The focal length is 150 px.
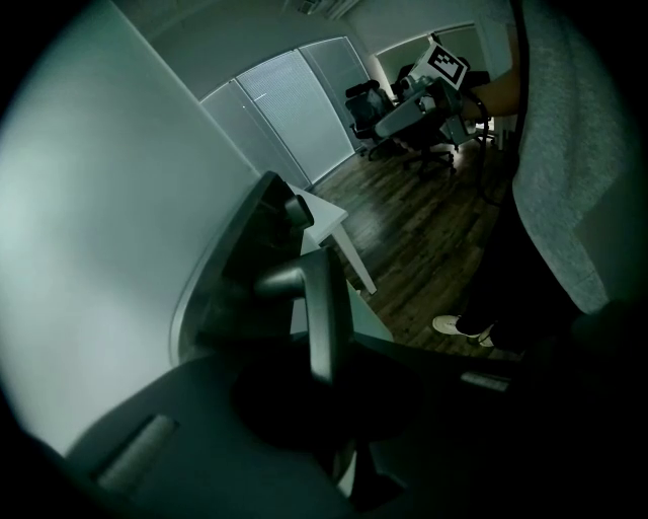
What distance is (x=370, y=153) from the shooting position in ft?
7.072

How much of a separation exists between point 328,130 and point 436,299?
2.970 meters

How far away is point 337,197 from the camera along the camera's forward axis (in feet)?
6.682

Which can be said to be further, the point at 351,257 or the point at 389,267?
the point at 389,267

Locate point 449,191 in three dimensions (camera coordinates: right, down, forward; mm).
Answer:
(1187, -611, 1152)

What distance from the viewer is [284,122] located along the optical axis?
76.84 inches

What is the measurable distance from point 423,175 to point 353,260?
143.8cm

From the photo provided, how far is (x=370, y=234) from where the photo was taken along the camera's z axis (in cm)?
136.6

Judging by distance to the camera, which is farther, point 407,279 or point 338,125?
point 338,125

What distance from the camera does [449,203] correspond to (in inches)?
43.02

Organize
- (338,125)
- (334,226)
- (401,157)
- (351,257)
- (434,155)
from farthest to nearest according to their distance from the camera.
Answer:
(338,125)
(401,157)
(434,155)
(351,257)
(334,226)

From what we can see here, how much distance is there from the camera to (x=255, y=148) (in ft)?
6.608

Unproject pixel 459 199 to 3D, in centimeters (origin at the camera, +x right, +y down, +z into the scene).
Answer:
(120.2, -50.0, 105.4)

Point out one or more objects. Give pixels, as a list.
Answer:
- dark lever handle (322, 305)

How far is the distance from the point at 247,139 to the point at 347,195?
1809 mm

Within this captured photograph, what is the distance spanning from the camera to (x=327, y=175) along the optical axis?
8.579 feet

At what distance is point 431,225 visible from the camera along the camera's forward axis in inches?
42.49

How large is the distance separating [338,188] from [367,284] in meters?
1.711
